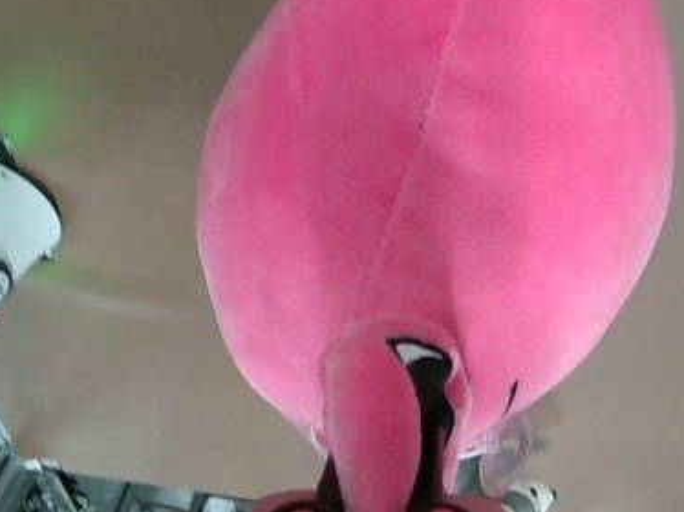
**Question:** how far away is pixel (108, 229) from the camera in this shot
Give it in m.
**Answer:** Somewhere near 0.824 meters.

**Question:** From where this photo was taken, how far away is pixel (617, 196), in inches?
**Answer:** Maybe 6.6 inches.

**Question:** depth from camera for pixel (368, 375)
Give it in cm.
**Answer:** Somewhere near 13.9 centimeters.

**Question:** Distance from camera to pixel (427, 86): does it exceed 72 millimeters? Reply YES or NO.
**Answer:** YES.

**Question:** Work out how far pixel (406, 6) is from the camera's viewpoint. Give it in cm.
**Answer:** I'd estimate 16.8 centimeters.

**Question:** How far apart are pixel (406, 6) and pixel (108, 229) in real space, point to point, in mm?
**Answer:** Just about 711 millimeters.

